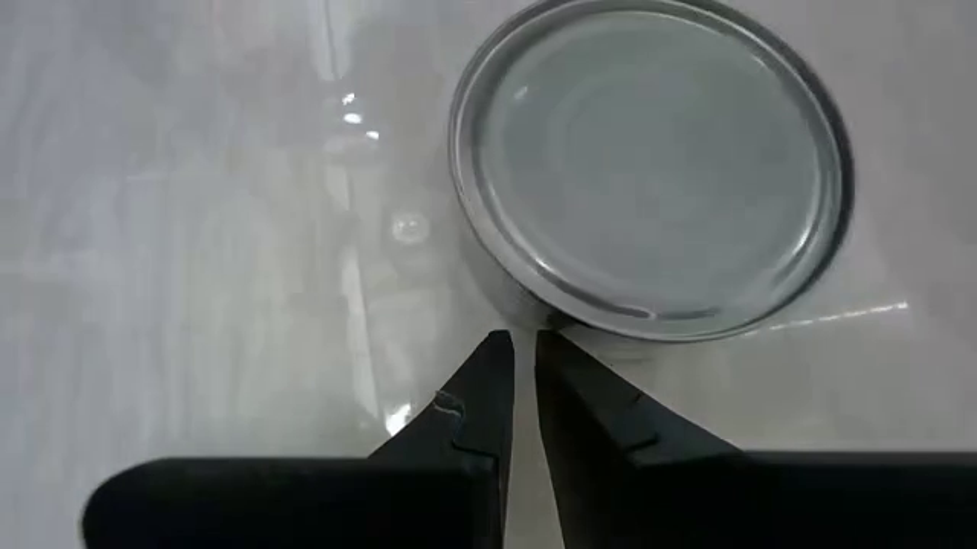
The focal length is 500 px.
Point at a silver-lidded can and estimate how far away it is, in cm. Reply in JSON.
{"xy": [649, 153], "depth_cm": 11.3}
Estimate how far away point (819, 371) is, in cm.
13.1
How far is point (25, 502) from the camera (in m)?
0.117
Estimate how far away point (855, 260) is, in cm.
14.1
